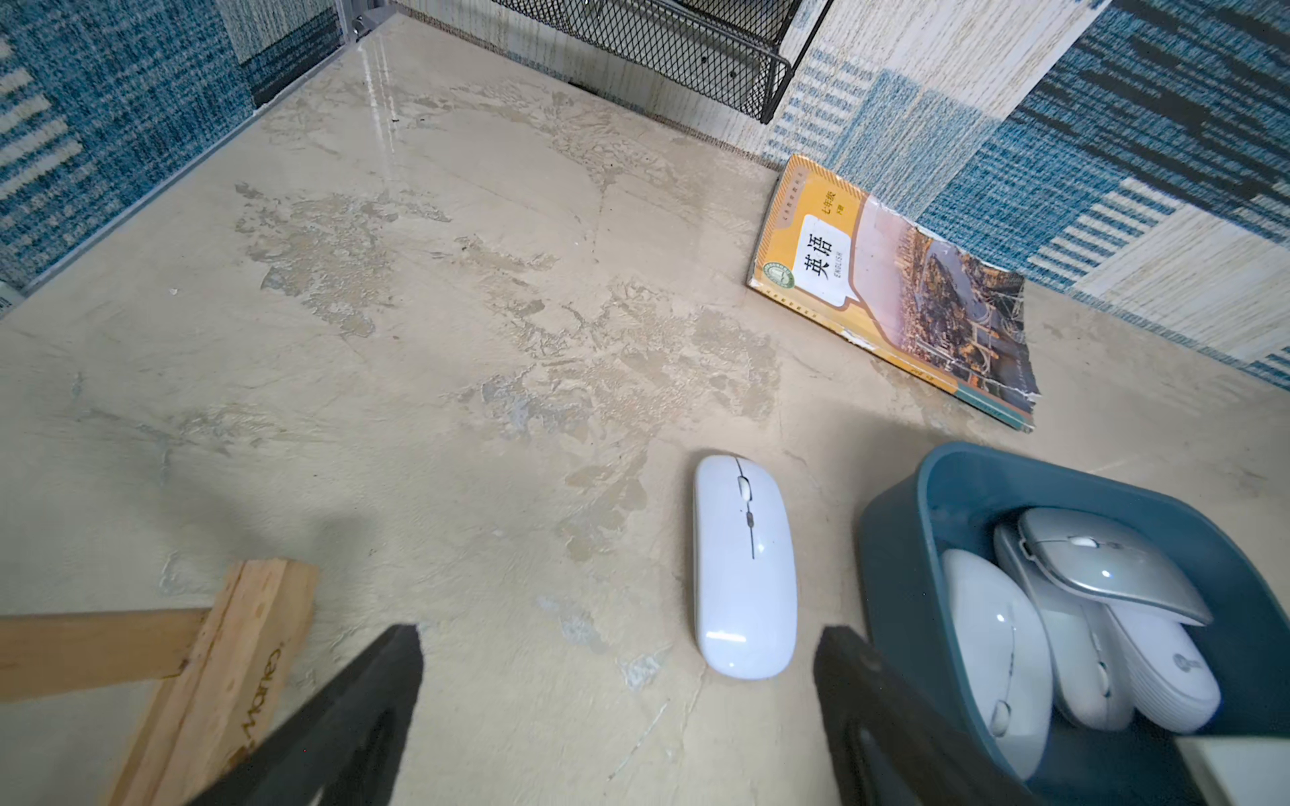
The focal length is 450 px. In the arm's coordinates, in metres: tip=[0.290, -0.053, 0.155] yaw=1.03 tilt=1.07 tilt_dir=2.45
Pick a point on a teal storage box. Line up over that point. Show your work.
Teal storage box: pixel (969, 488)
Where the gripper would land: (542, 677)
Gap right in the image ≈ 0.256 m
Gap up in the image ≈ 0.096 m
Image right, in the arm's axes = (cos(yaw), sin(yaw)) = (cos(1.03), sin(1.03)) = (0.515, 0.857)
Image up, in the arm's axes = (-sin(yaw), cos(yaw)) = (-0.857, 0.515)
Move = gap right * image right + gap up * image up = 0.256 * (0.515, 0.857) + 0.096 * (-0.857, 0.515) = (0.050, 0.269) m
Target = tip + move = (0.290, -0.053) + (0.050, 0.269) = (0.340, 0.216) m
Length of the move = sqrt(0.050^2 + 0.269^2) = 0.274 m
Lined up to begin with (within 0.02 m)? 0.274 >= 0.02, so no
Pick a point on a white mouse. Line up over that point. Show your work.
White mouse: pixel (992, 611)
Where the gripper would land: (542, 677)
Gap right in the image ≈ 0.241 m
Gap up in the image ≈ 0.029 m
Image right, in the arm's axes = (cos(yaw), sin(yaw)) = (cos(1.03), sin(1.03)) = (0.515, 0.857)
Image up, in the arm's axes = (-sin(yaw), cos(yaw)) = (-0.857, 0.515)
Move = gap right * image right + gap up * image up = 0.241 * (0.515, 0.857) + 0.029 * (-0.857, 0.515) = (0.099, 0.221) m
Target = tip + move = (0.290, -0.053) + (0.099, 0.221) = (0.389, 0.168) m
Length of the move = sqrt(0.099^2 + 0.221^2) = 0.242 m
Lined up to begin with (within 0.02 m)? 0.242 >= 0.02, so no
